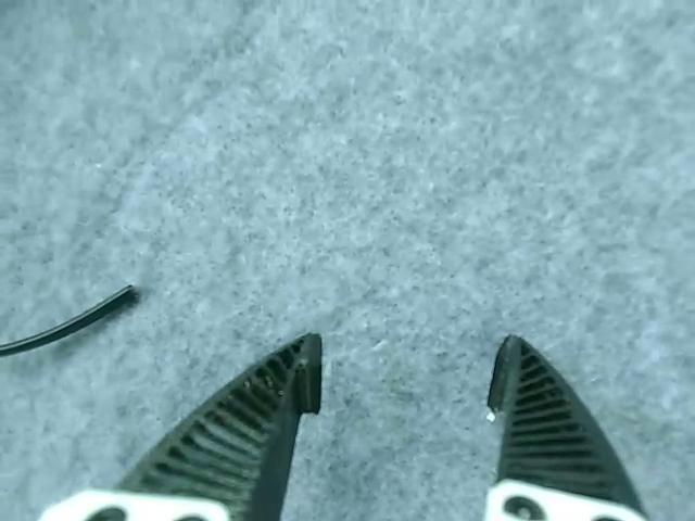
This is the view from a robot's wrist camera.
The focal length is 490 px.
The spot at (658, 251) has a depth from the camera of 11.9 cm.
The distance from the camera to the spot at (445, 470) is 12.7 cm.
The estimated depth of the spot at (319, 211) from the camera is 13.7 cm.
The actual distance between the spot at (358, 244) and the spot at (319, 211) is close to 1.5 cm.
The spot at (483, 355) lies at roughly 12.6 cm from the camera.
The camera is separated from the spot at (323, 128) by 13.9 cm.
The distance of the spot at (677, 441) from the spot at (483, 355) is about 4.9 cm.
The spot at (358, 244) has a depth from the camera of 13.4 cm.
